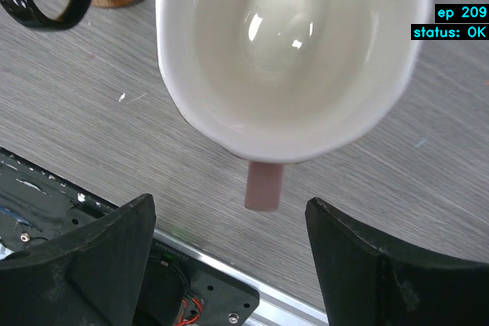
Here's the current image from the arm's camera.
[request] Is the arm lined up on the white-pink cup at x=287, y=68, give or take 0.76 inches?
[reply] no
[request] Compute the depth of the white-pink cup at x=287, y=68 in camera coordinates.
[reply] ~8.0 inches
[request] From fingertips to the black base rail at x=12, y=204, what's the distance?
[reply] ~9.8 inches
